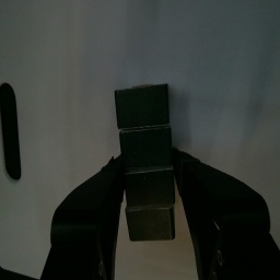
Report the depth value at the point at (60,143). Reply in plain English. -> The z-distance from the camera to the point at (60,143) is 7.4 inches.
Which is nearer to the camera, would you say: the point at (101,116) or the point at (239,189)? Reply in plain English. -> Depth-wise, of the point at (101,116) and the point at (239,189), the nearer is the point at (239,189).
The point at (101,116) and the point at (239,189): distance? Reply in plain English. -> The direct distance between the point at (101,116) and the point at (239,189) works out to 5.2 inches.
Please compute the straight-line distance between the point at (83,200) and the point at (92,73). Reply in plain English. -> The straight-line distance between the point at (83,200) and the point at (92,73) is 4.5 inches.
